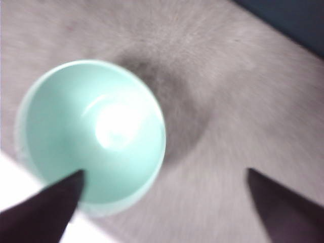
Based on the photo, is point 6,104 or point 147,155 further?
point 6,104

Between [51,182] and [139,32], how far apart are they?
0.153m

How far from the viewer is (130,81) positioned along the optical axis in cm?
19.0

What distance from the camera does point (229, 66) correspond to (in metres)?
0.207

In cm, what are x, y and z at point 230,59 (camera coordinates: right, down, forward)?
(5.8, -5.6, 20.7)

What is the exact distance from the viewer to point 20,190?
25.8 cm

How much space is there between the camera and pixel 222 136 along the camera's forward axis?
214 millimetres

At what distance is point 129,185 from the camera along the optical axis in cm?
19.9

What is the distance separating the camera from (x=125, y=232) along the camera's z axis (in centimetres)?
23.7

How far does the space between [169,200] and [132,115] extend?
0.092 m

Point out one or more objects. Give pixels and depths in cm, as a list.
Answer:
- mint-teal bowl (56, 101): 19.5 cm

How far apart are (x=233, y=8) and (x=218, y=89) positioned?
7.1cm

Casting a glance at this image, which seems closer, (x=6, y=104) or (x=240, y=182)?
(x=240, y=182)

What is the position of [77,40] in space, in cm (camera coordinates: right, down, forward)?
(-8.8, -8.0, 22.9)

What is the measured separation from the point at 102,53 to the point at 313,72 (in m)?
0.193

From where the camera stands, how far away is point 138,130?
0.730 feet

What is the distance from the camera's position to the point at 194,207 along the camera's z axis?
223mm

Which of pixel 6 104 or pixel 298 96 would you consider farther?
pixel 6 104
